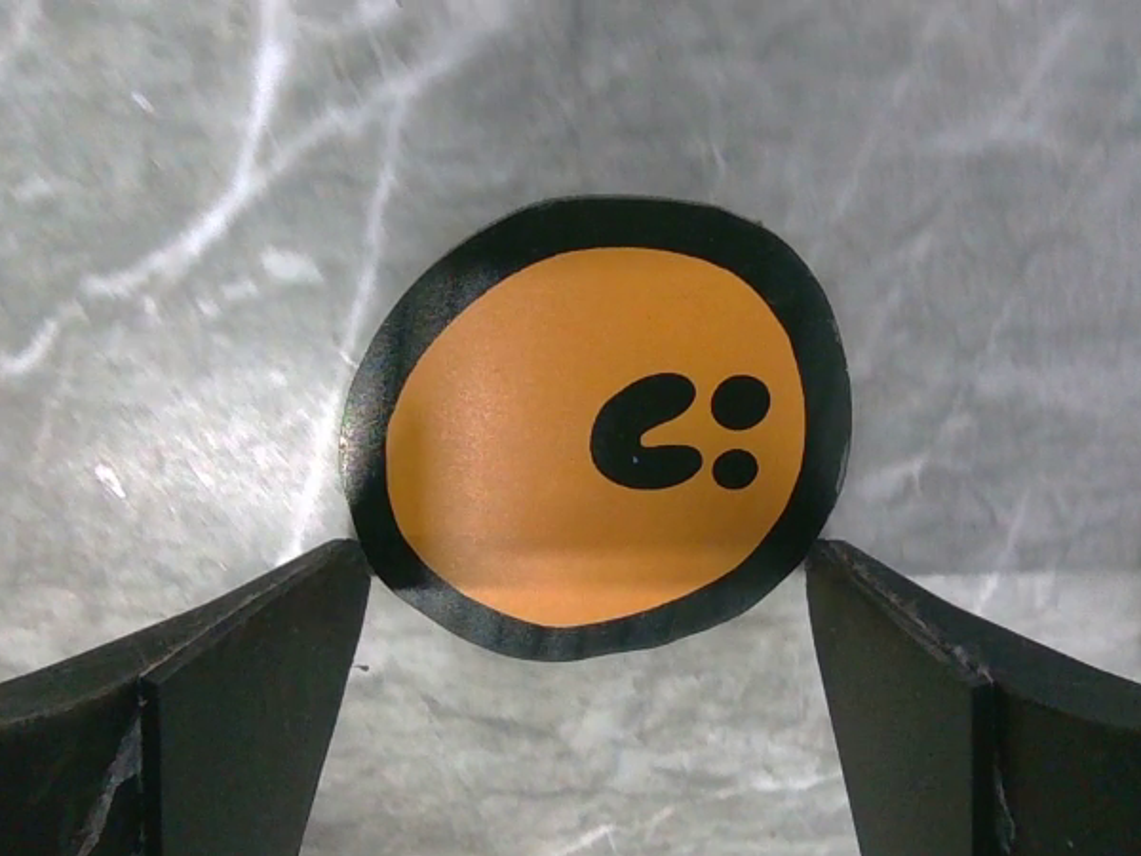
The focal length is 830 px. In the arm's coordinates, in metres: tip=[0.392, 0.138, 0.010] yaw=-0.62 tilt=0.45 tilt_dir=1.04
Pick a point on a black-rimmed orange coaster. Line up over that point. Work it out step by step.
Black-rimmed orange coaster: pixel (598, 413)
Spot straight below the gripper: (584, 553)
Gap right in the picture ≈ 0.003 m
Gap up in the picture ≈ 0.027 m
Picture right, in the arm's axes = (cos(yaw), sin(yaw)) = (cos(-0.62), sin(-0.62)) = (0.814, -0.581)
Picture up, in the arm's axes = (-sin(yaw), cos(yaw)) = (0.581, 0.814)
Move = gap right · picture right + gap up · picture up = 0.003 · (0.814, -0.581) + 0.027 · (0.581, 0.814) = (0.018, 0.020) m
New position = tip + move = (0.392, 0.138) + (0.018, 0.020) = (0.410, 0.158) m
Distance to move = √(0.018² + 0.020²) = 0.027 m
Lined up before the move (within 0.02 m)? 0.027 ≥ 0.02, so no
